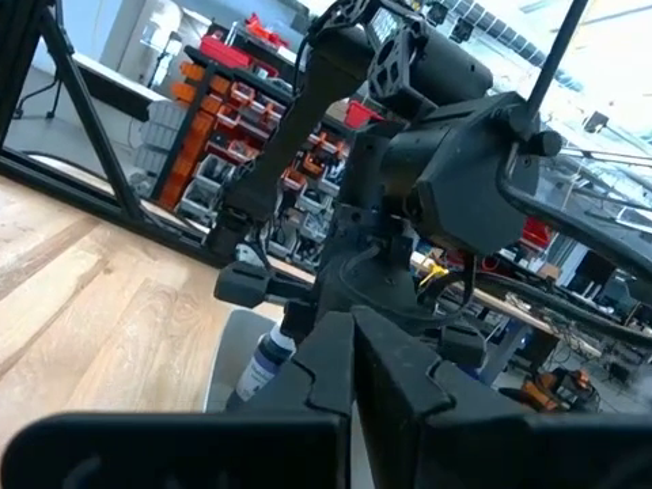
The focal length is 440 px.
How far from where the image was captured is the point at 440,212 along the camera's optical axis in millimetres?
203

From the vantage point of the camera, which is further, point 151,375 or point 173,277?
point 173,277

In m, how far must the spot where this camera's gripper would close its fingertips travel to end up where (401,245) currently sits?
0.18

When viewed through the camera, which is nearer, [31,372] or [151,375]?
[31,372]

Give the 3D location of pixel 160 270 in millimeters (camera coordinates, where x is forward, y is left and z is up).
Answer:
(574, 220, -35)

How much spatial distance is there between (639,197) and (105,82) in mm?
5562

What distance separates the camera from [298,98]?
0.54 metres

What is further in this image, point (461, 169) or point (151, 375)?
point (151, 375)

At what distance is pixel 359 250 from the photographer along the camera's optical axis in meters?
0.28

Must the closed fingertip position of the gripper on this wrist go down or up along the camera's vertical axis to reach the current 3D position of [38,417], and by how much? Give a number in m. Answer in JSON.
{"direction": "down", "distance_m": 0.098}

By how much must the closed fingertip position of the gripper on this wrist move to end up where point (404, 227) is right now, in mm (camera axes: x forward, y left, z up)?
(169, -43, 30)

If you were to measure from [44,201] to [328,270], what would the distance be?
507 mm

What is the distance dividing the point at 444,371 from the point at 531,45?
5.12m

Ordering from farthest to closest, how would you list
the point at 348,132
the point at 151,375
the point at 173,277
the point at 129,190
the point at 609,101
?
the point at 609,101 → the point at 348,132 → the point at 129,190 → the point at 173,277 → the point at 151,375

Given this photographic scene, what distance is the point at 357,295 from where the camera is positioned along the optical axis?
25.0 centimetres

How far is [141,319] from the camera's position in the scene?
44.9 centimetres

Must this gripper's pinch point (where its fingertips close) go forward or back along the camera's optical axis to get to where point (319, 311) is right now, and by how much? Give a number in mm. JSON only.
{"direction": "forward", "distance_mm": 152}

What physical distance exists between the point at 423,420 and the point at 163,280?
54.4 centimetres

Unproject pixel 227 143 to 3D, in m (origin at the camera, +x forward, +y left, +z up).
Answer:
(2.438, 0.554, 0.567)

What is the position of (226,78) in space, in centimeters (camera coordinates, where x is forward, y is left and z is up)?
(239.0, 55.2, 91.6)

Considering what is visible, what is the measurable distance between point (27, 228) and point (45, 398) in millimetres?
285

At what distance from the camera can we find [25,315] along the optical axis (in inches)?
14.31

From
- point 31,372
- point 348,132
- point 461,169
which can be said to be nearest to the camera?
point 461,169

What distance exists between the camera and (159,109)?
8.446ft

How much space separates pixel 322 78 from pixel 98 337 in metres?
0.37

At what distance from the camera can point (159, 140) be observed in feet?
8.45

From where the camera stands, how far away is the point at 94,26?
424.8 cm
